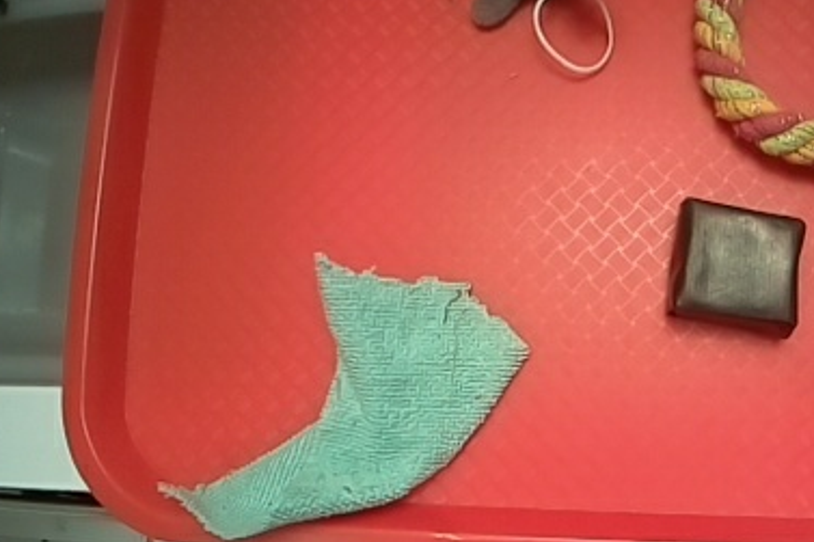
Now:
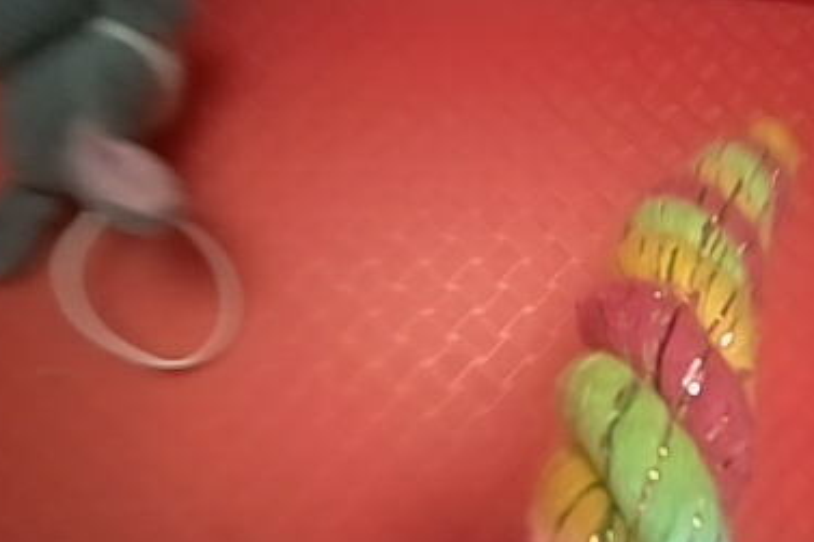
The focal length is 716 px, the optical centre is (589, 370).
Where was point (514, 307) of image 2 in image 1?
[762, 55]
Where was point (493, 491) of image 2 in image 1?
[744, 153]
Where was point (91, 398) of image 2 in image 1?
[535, 89]
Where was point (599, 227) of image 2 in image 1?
[813, 14]
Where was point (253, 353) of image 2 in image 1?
[620, 71]
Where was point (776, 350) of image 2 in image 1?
out of view
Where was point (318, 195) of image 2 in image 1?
out of view
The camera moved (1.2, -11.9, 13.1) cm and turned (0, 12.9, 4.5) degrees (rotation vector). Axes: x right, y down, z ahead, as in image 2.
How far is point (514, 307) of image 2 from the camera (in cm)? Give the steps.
Same point in image 1: (762, 55)
Lens distortion: small
Corrected for the turn = (762, 55) rotated by (0, -12.9, -4.5) degrees = (573, 57)
Parallax in y = 57 - 307 = -250 px
Pixels from centre = 57 - 370 = -313 px
Depth = (focal length * move down - pixels from centre * move ahead) / parallax = (716 * (-11.9) - (-313) * 13.1) / (-250) = (-8520.4 - (-4100.3)) / (-250) = -4420.1 / (-250) = 17.7 cm
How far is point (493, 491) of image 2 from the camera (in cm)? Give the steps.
Same point in image 1: (744, 153)
Lens distortion: small
Corrected for the turn = (744, 153) rotated by (0, -12.9, -4.5) degrees = (564, 152)
Parallax in y = 152 - 491 = -339 px
Pixels from centre = 152 - 370 = -218 px
Depth = (focal length * move down - pixels from centre * move ahead) / parallax = (716 * (-11.9) - (-218) * 13.1) / (-339) = (-8520.4 - (-2855.8)) / (-339) = -5664.6 / (-339) = 16.7 cm
